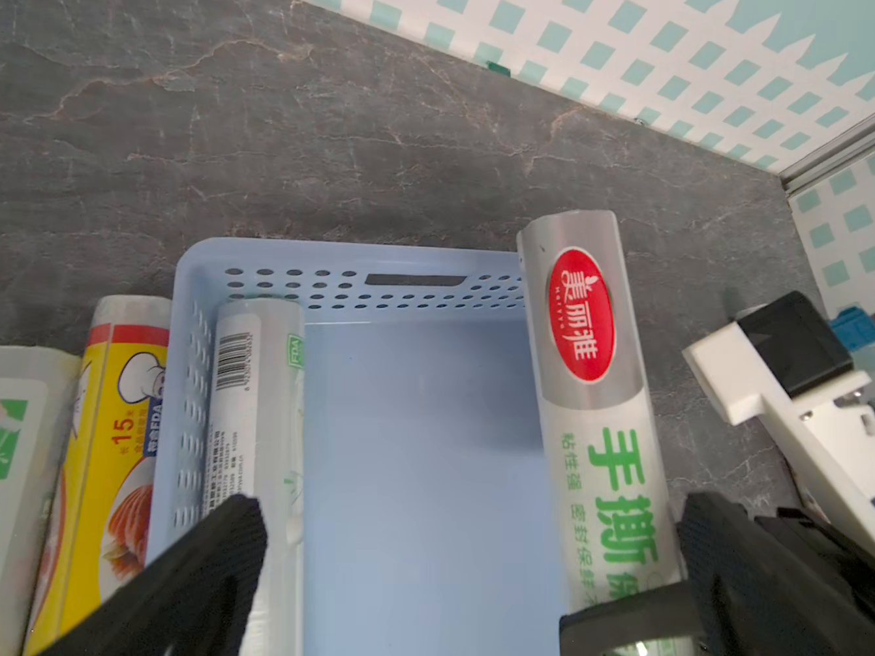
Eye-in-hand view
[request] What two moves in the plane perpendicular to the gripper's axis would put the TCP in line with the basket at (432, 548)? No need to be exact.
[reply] left by 2 centimeters, down by 18 centimeters
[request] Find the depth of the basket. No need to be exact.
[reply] 28 centimeters
